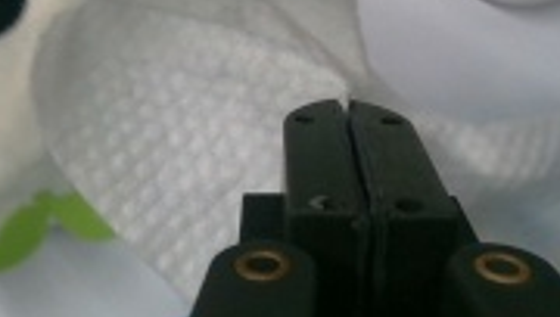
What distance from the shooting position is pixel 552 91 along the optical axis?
0.261 metres

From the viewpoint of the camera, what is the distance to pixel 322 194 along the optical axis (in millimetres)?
80

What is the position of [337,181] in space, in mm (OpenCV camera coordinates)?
(7, 3, 83)

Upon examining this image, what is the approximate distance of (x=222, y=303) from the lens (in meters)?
0.065

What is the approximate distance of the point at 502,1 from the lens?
0.895 feet

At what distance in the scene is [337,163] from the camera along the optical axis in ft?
0.288

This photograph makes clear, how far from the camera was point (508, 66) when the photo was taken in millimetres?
269

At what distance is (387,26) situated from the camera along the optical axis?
288 mm

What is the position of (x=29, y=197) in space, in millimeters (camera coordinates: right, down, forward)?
(-87, 13, 235)

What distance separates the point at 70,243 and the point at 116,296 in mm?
33

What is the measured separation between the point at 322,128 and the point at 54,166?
0.522 feet

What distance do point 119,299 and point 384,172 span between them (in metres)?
0.209

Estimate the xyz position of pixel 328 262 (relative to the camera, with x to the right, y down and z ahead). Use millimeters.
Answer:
(5, 12, 77)

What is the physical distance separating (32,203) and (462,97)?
0.167 meters

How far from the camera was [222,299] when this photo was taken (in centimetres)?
6.5

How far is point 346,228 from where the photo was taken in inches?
2.99
